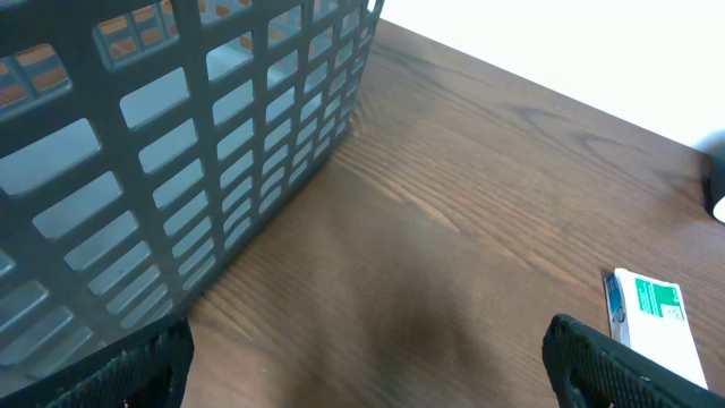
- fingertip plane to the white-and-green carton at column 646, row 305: 16.5 centimetres
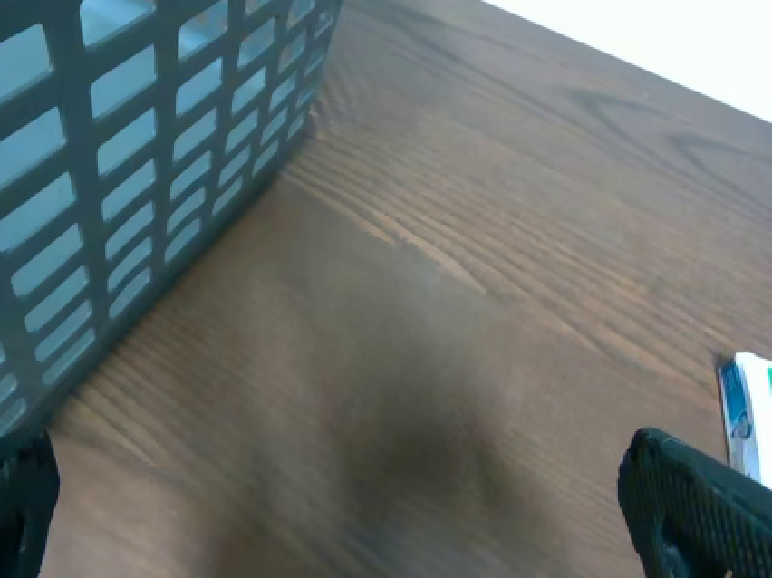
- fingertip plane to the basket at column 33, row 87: 6.4 centimetres
